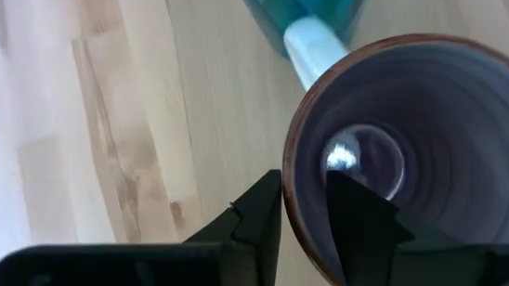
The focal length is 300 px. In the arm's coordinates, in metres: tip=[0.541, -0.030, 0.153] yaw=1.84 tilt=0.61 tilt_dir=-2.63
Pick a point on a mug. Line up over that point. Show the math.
Mug: pixel (461, 146)
Spot straight below the gripper: (305, 182)
Error right in the picture ≈ 0.061 m
Error up in the picture ≈ 0.013 m
Picture right, in the arm's axes = (cos(yaw), sin(yaw)) = (cos(1.84), sin(1.84)) = (-0.266, 0.964)
Picture up, in the arm's axes = (-sin(yaw), cos(yaw)) = (-0.964, -0.266)
Move = error right × picture right + error up × picture up = 0.061 × (-0.266, 0.964) + 0.013 × (-0.964, -0.266) = (-0.029, 0.055) m
New position = tip + move = (0.541, -0.030) + (-0.029, 0.055) = (0.512, 0.025) m
Distance to move = √((-0.029)² + 0.055²) = 0.062 m
Lined up before moving (within 0.02 m)? 0.062 ≥ 0.02, so no
